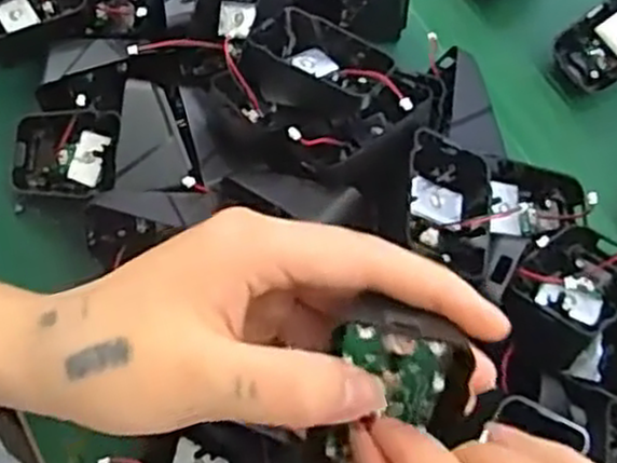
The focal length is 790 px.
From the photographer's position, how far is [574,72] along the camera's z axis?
463mm

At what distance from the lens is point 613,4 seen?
1.496ft

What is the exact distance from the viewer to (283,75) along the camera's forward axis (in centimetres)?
40.0

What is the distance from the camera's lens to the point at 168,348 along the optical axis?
0.236m

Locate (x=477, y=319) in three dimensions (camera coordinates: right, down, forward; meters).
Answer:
(0.050, 0.025, 0.246)

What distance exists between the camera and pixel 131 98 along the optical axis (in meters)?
0.390

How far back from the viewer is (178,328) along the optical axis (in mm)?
237

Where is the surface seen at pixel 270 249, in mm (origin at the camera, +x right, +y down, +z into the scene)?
(-12, 4, 242)

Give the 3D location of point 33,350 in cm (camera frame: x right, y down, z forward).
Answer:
(-8.5, 3.5, 24.6)

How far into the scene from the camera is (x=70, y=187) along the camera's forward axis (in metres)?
0.415

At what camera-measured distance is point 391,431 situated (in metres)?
0.246

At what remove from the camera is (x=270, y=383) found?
233mm
